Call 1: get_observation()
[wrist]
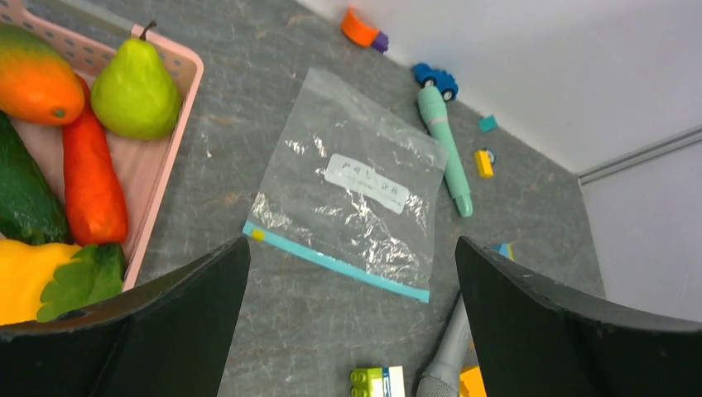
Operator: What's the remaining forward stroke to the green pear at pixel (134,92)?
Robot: 18.9 cm.
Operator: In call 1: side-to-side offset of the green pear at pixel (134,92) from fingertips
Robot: Just about 19.0 cm left.
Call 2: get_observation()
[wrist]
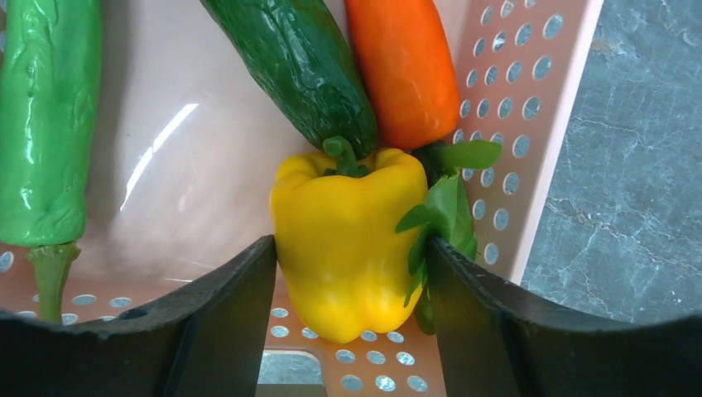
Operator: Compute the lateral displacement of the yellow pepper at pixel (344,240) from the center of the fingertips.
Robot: 0.3 cm left, roughly.
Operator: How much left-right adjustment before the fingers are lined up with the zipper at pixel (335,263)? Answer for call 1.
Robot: Should be 2.3 cm left.
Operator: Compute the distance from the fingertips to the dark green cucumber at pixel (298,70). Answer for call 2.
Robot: The dark green cucumber at pixel (298,70) is 7.2 cm away.
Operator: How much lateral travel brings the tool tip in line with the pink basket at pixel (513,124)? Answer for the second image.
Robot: Probably 6.5 cm right.
